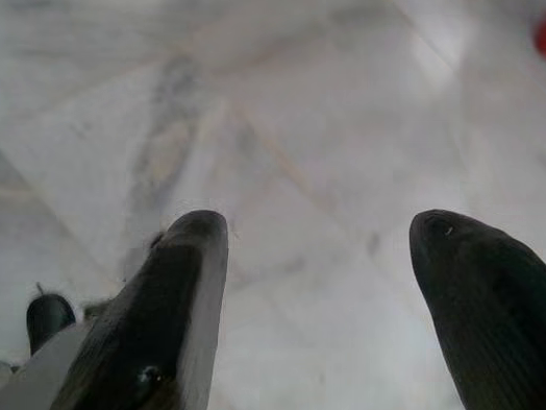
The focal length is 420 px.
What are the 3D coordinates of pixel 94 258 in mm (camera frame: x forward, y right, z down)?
(638, -273, 82)

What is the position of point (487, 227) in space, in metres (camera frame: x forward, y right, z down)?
(0.082, 0.041, 0.004)

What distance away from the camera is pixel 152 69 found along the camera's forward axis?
656 millimetres

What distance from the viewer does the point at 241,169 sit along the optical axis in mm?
663

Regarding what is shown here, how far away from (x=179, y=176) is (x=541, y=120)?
71.6 centimetres

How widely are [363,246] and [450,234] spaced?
61.3cm

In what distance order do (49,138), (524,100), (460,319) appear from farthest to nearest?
(524,100) → (49,138) → (460,319)

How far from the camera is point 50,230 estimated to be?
632 millimetres

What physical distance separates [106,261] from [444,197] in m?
0.558

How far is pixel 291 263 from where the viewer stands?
0.671 meters

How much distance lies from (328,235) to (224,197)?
176mm

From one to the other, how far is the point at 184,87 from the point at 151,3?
6.63 inches

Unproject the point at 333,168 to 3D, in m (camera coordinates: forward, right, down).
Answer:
(0.682, 0.098, -0.058)

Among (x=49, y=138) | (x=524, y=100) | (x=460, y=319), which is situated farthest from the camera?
(x=524, y=100)

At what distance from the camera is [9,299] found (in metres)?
0.630

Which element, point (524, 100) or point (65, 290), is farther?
point (524, 100)

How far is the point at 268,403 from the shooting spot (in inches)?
26.23

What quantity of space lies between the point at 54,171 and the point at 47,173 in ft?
0.037

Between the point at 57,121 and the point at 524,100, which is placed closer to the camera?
the point at 57,121

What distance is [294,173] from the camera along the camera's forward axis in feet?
2.207

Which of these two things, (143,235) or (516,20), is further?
(516,20)

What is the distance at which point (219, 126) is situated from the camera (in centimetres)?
66.0

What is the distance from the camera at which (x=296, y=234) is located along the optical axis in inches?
26.45
